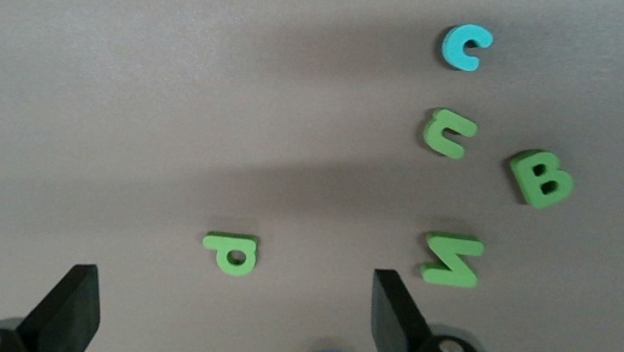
Query: Suppose the green n-shaped letter @ (449, 248) and a cup placed at the exact middle of the image trade positions. Which way does the cup travel, right or left?
Result: right
Query: Suppose the picture is spun 180°: on which side of the green n-shaped letter @ (449, 248) does the small green letter @ (226, 243) land, left or right?
Result: right
